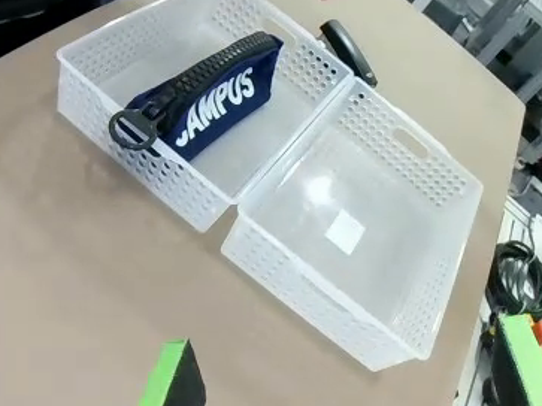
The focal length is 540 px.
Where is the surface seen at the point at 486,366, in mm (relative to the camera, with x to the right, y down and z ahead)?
(332, 256, 773)

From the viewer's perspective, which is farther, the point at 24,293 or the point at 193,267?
the point at 193,267

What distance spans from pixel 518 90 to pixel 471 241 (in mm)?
2332

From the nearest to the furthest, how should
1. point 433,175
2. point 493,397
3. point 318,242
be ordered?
point 318,242, point 433,175, point 493,397

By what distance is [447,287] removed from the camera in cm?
51.2

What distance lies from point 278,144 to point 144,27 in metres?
0.202

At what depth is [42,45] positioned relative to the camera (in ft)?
1.778

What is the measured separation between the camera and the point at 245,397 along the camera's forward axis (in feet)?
1.439

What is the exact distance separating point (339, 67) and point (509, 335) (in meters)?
0.560

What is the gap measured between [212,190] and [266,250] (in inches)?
2.68

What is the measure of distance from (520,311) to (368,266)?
1.392ft

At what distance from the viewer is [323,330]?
502mm

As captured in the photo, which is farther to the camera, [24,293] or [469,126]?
[469,126]

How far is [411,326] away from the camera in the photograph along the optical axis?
51.1 centimetres

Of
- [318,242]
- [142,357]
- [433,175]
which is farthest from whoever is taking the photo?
[433,175]

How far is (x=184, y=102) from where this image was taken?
18.63 inches

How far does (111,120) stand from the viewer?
0.433m

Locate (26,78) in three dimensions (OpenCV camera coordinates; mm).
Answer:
(-253, -127, 511)

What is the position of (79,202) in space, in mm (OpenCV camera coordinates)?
(-172, 0, 468)

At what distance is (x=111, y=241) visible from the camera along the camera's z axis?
1.514ft

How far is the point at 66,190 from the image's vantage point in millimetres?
467

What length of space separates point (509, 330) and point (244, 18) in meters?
0.610
